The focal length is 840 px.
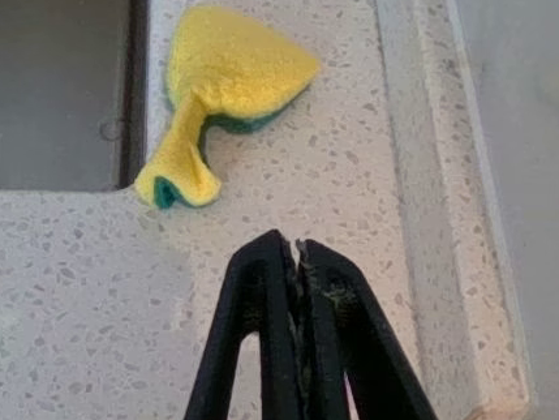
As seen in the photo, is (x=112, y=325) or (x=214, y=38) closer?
(x=112, y=325)

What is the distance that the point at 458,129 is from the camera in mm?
313

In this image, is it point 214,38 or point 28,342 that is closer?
point 28,342

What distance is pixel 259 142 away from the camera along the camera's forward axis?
1.126 ft

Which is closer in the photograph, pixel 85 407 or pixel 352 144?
pixel 85 407

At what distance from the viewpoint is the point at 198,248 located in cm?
31.4

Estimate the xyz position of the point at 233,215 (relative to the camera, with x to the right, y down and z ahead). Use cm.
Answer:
(-1.8, 0.3, 32.3)

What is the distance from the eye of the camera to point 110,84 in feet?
2.069

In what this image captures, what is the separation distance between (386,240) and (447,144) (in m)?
0.044

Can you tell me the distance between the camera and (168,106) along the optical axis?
344 mm

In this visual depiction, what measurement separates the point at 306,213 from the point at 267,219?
16 mm

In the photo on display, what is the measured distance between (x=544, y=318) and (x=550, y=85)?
2.73 inches

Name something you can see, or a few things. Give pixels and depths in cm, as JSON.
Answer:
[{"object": "sponge", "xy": [224, 91], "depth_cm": 32.8}]

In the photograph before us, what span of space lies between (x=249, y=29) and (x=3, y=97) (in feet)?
1.059

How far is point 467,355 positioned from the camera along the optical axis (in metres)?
0.275

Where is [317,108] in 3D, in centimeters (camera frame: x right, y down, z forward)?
(1.5, -4.1, 35.8)

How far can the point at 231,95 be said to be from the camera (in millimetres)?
329

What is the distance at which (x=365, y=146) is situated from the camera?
35.2cm
